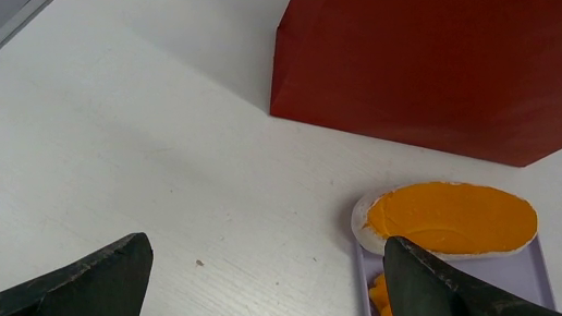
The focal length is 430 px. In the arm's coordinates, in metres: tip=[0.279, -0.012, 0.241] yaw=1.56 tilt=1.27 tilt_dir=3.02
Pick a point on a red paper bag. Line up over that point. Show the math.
Red paper bag: pixel (483, 45)
Where the gripper would land: (187, 310)
Gap right in the image: about 0.183 m
Gap up in the image: about 0.184 m
Image right, in the arm's axes = (cos(yaw), sin(yaw)) = (cos(1.56), sin(1.56)) = (0.011, 1.000)
Image up, in the arm's axes = (-sin(yaw), cos(yaw)) = (-1.000, 0.011)
Move = gap right * image right + gap up * image up = 0.183 * (0.011, 1.000) + 0.184 * (-1.000, 0.011) = (-0.182, 0.185) m
Target = tip + move = (0.279, -0.012) + (-0.182, 0.185) = (0.097, 0.173) m
Distance to move = sqrt((-0.182)^2 + 0.185^2) = 0.260 m
Lined up already (within 0.02 m)? 0.260 >= 0.02, so no
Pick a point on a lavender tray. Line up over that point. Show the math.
Lavender tray: pixel (520, 274)
Where the gripper would land: (187, 310)
Gap right in the image: about 0.348 m
Gap up in the image: about 0.050 m
Image right, in the arm's axes = (cos(yaw), sin(yaw)) = (cos(1.56), sin(1.56)) = (0.011, 1.000)
Image up, in the arm's axes = (-sin(yaw), cos(yaw)) = (-1.000, 0.011)
Move = gap right * image right + gap up * image up = 0.348 * (0.011, 1.000) + 0.050 * (-1.000, 0.011) = (-0.046, 0.349) m
Target = tip + move = (0.279, -0.012) + (-0.046, 0.349) = (0.233, 0.337) m
Distance to move = sqrt((-0.046)^2 + 0.349^2) = 0.352 m
Lined up already (within 0.02 m)? 0.352 >= 0.02, so no
